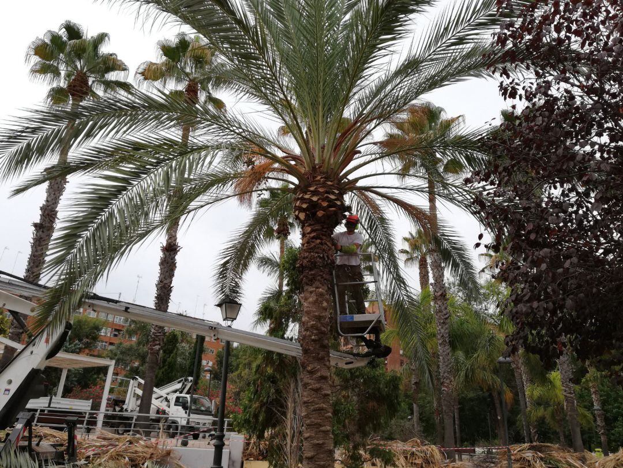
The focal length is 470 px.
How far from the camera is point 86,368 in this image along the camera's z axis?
1628 inches

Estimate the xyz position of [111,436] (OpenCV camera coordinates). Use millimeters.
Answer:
(-4816, 4865, 11180)

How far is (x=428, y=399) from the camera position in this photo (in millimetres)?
32562

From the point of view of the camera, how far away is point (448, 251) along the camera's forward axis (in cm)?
1016

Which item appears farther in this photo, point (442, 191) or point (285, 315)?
point (285, 315)

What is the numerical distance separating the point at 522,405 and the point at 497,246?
62.6 feet

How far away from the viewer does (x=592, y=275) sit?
16.7 ft

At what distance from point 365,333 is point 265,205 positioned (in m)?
4.66

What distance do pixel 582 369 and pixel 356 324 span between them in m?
25.1

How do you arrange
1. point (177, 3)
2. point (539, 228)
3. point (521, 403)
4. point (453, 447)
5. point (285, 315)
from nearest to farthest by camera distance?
point (539, 228) < point (177, 3) < point (285, 315) < point (453, 447) < point (521, 403)

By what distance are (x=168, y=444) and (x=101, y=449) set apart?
7.89ft

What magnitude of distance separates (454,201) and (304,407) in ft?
14.1

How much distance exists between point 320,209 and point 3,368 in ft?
17.0

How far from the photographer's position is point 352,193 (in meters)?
10.0

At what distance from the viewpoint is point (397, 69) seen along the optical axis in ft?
27.2

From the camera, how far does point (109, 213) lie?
6031 millimetres

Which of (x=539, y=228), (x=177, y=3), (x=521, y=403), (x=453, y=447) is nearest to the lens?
(x=539, y=228)

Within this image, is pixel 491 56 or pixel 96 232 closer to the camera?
pixel 96 232

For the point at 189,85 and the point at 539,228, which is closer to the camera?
the point at 539,228

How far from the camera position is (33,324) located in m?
5.75

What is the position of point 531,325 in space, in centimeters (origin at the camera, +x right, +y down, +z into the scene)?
(276, 114, 584)

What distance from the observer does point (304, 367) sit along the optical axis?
22.4ft

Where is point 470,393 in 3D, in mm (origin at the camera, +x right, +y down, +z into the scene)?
(11271, 11332, 33000)
